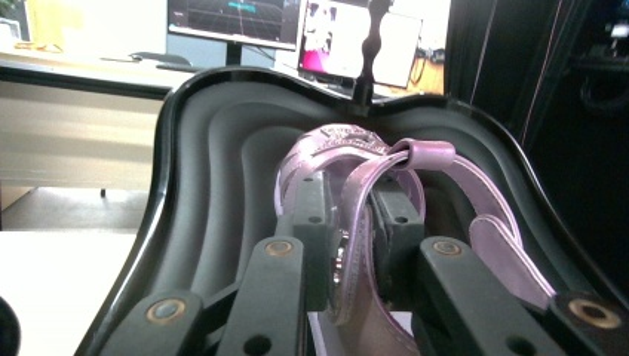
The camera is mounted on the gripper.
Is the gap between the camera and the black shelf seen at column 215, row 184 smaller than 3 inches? No.
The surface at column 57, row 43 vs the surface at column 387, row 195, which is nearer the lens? The nearer one is the surface at column 387, row 195.
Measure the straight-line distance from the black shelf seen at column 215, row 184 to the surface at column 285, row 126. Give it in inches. Around 2.8 inches, point to point.
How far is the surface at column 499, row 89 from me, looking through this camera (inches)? Approximately 57.4 inches.
